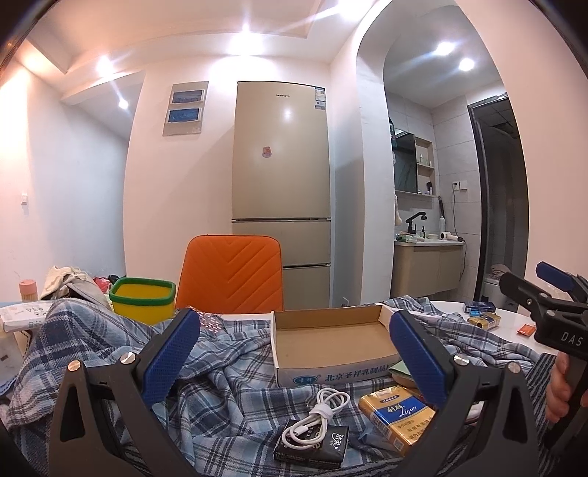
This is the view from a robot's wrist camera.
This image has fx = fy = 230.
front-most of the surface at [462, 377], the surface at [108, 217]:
surface at [462, 377]
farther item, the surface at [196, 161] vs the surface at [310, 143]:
surface at [196, 161]
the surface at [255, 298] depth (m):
0.68
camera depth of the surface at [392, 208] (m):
1.36
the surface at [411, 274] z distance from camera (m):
1.42
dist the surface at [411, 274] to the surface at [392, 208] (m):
0.49
